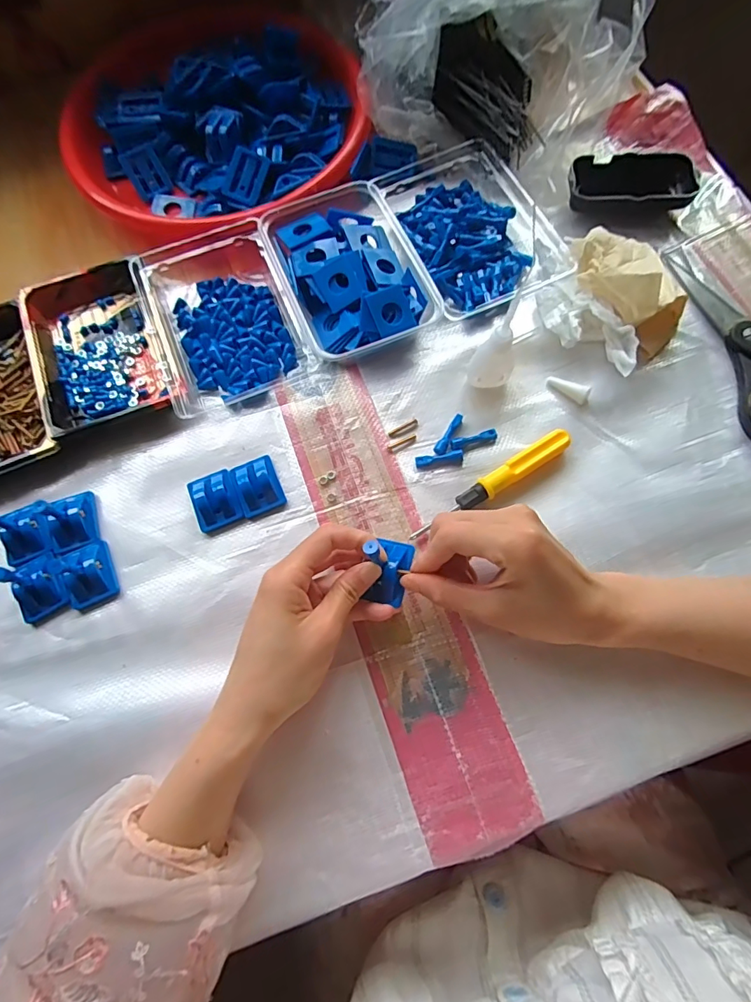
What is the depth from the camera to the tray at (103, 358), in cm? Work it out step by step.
Opposite edges: (70, 275), (110, 420)
Actual size across the line of sight ~ 12.7 cm
Size in the image = sqrt((110 - 70)**2 + (420 - 275)**2) = 150 px
Focal length ~ 480 px
Depth = focal length * actual size / size in the image = 480 * 12.7 / 150 = 40.6 cm
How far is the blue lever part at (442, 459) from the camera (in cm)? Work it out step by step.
Opposite edges: (415, 464), (463, 457)
Actual size across the line of sight ~ 3.8 cm
Size in the image = sqrt((463 - 415)**2 + (464 - 457)**2) = 49 px
Depth = focal length * actual size / size in the image = 480 * 3.8 / 49 = 37.2 cm
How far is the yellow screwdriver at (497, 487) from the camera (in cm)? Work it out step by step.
Opposite edges: (409, 541), (569, 434)
Actual size across the line of sight ~ 14.6 cm
Size in the image = sqrt((569 - 409)**2 + (541 - 434)**2) = 192 px
Depth = focal length * actual size / size in the image = 480 * 14.6 / 192 = 36.5 cm
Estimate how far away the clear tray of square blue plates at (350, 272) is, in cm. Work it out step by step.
Opposite edges: (311, 198), (386, 346)
Actual size across the line of sight ~ 14.4 cm
Size in the image = sqrt((386 - 311)**2 + (346 - 198)**2) = 166 px
Depth = focal length * actual size / size in the image = 480 * 14.4 / 166 = 41.6 cm
